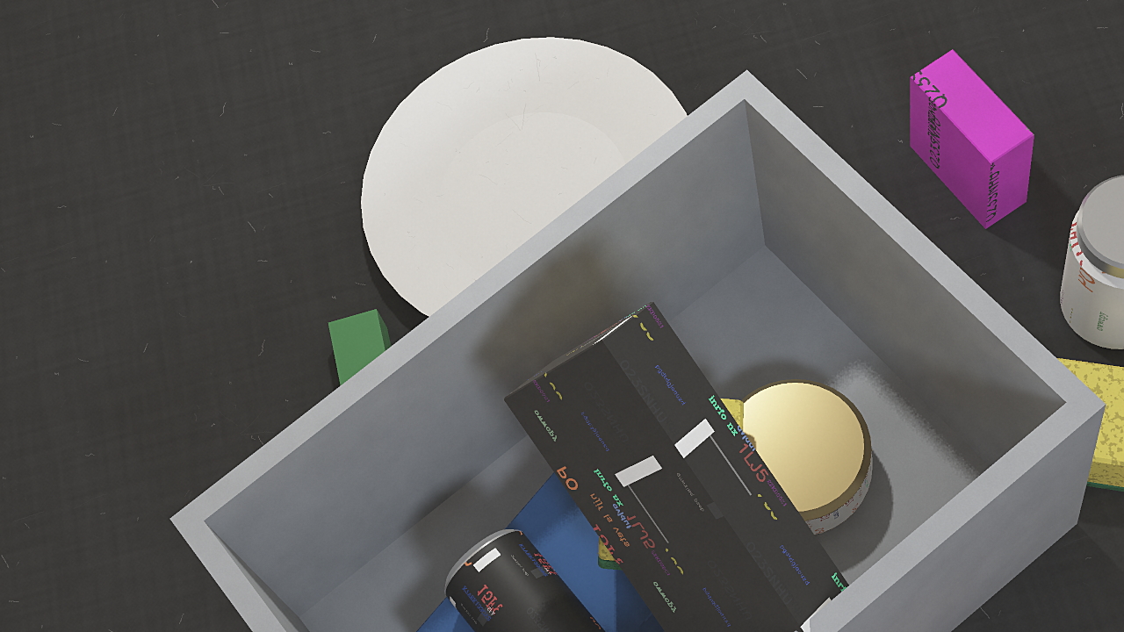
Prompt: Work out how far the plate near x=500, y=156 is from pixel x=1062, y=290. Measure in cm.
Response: About 35.7 cm

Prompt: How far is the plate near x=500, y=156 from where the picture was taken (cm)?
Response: About 120.5 cm

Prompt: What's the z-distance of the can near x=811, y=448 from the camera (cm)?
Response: About 105.0 cm

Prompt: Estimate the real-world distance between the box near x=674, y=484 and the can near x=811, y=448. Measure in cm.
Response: About 19.2 cm

